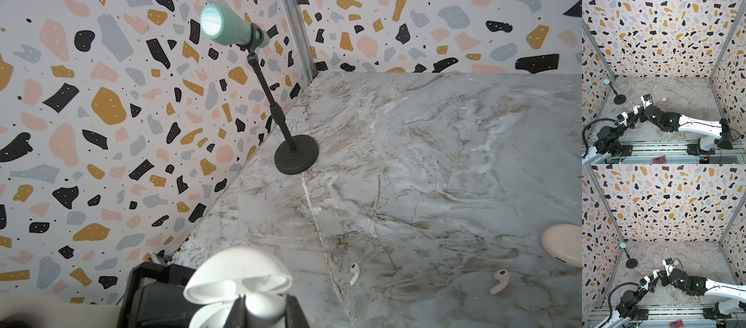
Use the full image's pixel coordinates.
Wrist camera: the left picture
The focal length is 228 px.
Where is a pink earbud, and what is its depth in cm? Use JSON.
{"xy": [502, 281], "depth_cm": 29.0}
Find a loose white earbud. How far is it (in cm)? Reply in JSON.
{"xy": [356, 272], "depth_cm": 36.7}
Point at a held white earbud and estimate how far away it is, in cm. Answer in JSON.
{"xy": [265, 307], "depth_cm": 9.0}
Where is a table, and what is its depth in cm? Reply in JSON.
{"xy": [439, 155], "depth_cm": 42.7}
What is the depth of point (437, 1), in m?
0.474
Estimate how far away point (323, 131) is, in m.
0.595
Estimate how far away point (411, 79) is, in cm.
56.5
